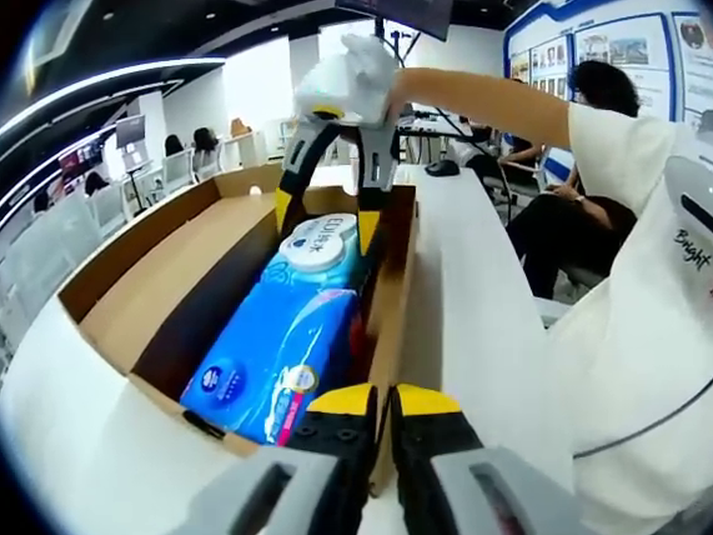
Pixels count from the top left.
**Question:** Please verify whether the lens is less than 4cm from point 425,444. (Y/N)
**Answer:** N

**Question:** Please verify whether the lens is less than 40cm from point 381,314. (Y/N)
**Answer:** Y

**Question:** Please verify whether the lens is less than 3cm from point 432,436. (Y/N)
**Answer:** N

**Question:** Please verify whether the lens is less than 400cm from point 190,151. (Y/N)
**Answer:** Y

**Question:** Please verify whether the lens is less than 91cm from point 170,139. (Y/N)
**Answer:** N

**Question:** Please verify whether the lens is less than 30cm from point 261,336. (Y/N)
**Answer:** Y

